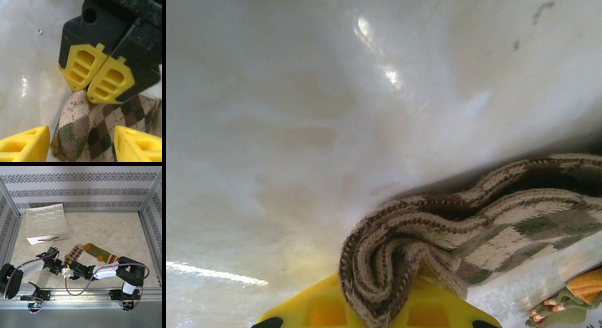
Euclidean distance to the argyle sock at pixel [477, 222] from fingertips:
0.038 meters
